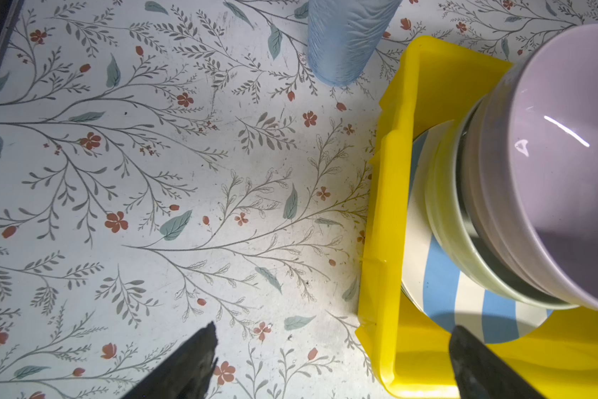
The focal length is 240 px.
Query: My fingers vs the pale green bowl seen at (446, 198): how far apart, left to right?
[A] 80mm to the right [B] 80mm to the left
Result: A
Query: Question for the scene: gripper goes 200mm ahead in its facing direction — is the pale green bowl seen at (446, 198) still beyond it?
[A] No [B] Yes
Result: A
Query: Where does the pale green bowl seen at (446, 198) lie vertically with respect to the gripper's line of approach, according to the wrist camera? Answer in millimeters.
Result: 19mm up
